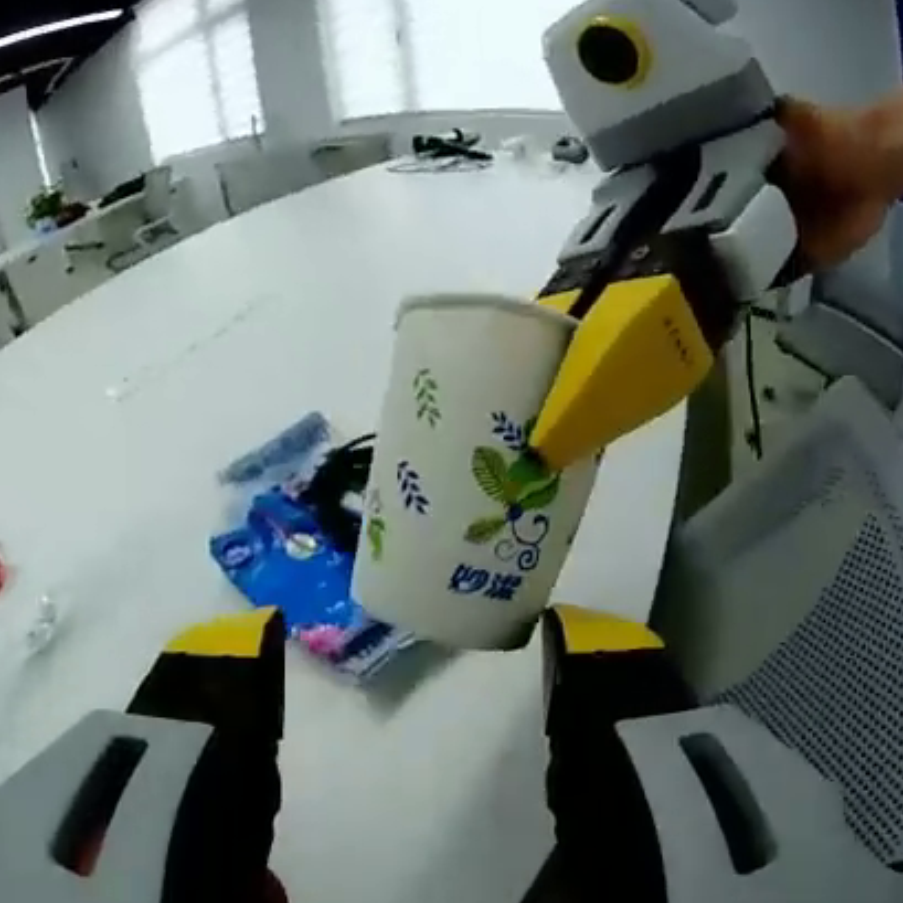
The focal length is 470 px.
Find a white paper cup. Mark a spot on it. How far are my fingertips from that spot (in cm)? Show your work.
Where the fingertips would meet: at (404, 588), depth ≈ 12.4 cm
White paper cup: at (469, 526), depth ≈ 10.1 cm
Ahead = object depth - fingertip depth = 10.1 - 12.4 = -2.3 cm
Right of the fingertips ≈ 1.5 cm
Down from the fingertips ≈ -2.4 cm
Total distance = √(ahead² + right² + down²) = √((-2.3)² + 1.5² + (-2.4)²) = 3.6 cm
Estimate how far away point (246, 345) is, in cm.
55.5
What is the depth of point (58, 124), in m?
3.989
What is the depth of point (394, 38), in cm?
212.7
